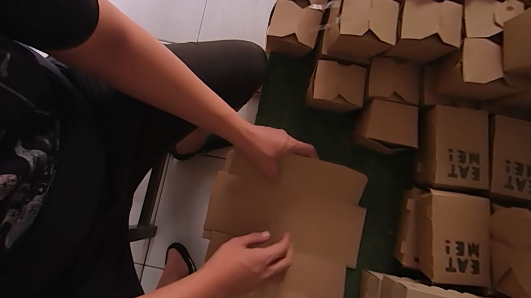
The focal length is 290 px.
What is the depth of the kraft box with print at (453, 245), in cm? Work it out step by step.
Edge pixels: (453, 192), (453, 285)
Physical size ≈ 16.4 cm
Apparent size = 285 - 192 = 93 px
Depth = focal length * physical size / apparent size = 290 * 16.4 / 93 = 51.1 cm
